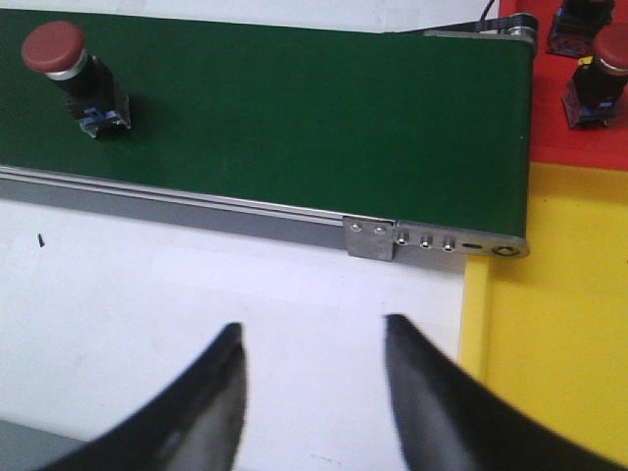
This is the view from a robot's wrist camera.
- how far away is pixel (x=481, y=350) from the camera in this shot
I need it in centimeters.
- From the viewpoint of this photo, pixel (x=481, y=350) is 30.7 cm away.
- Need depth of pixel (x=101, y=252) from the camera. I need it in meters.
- Pixel (x=101, y=252) appears at a camera distance of 0.398 m.
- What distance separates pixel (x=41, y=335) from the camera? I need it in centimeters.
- The estimated depth of pixel (x=41, y=335) from the camera is 37.6 cm.
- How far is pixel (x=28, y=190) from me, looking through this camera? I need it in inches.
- Along the camera's viewing axis, pixel (x=28, y=190) is 17.1 in out.
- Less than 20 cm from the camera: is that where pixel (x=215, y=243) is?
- no
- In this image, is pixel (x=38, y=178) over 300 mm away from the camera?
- yes
